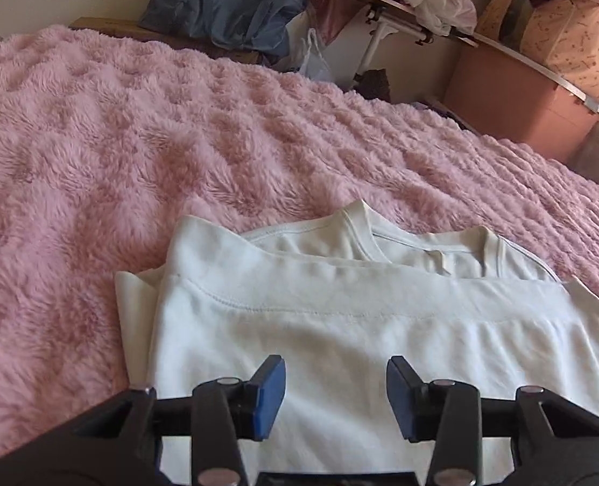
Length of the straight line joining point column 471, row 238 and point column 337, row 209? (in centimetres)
Approx. 16.2 cm

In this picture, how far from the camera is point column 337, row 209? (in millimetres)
Approx. 353 mm

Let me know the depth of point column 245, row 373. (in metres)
Approx. 0.207 m

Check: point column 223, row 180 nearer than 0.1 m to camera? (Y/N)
N

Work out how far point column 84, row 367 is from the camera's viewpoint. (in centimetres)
Approx. 17.5 cm

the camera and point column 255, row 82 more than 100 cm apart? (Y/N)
N

